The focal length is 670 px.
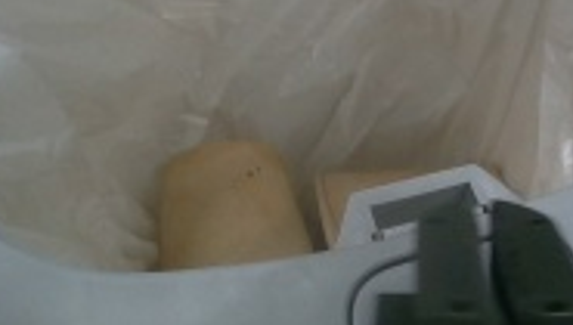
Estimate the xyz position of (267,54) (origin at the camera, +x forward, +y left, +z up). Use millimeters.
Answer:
(279, 6, 43)

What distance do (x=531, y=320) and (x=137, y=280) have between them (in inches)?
2.08

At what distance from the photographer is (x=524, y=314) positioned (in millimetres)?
72

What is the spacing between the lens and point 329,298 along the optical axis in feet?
0.30

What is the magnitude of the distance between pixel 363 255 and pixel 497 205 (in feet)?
0.07

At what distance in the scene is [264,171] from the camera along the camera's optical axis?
28.7 centimetres

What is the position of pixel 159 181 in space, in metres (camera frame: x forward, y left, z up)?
(0.293, 0.051, -0.008)

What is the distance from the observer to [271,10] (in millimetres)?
267

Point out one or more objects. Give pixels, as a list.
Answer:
- cardboard scrap (342,187)

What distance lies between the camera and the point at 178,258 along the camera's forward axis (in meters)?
0.27

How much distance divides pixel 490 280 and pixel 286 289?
28 millimetres

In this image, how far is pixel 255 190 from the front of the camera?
0.28 meters

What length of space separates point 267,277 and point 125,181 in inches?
7.55

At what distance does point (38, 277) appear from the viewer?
0.319 feet

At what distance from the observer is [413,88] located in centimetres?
29.0
